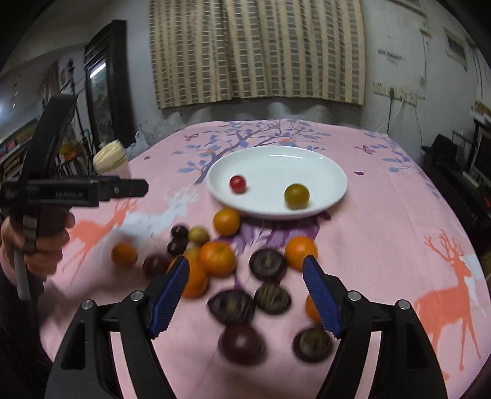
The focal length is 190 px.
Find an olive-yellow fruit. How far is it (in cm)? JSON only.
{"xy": [296, 195], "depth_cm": 27.2}
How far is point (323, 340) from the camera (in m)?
0.121
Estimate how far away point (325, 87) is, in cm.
78.9
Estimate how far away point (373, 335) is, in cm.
12.4
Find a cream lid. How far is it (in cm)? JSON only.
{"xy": [110, 155], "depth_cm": 31.9}
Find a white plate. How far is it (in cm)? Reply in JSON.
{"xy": [322, 166], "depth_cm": 37.1}
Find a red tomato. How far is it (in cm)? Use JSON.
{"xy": [237, 183], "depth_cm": 31.9}
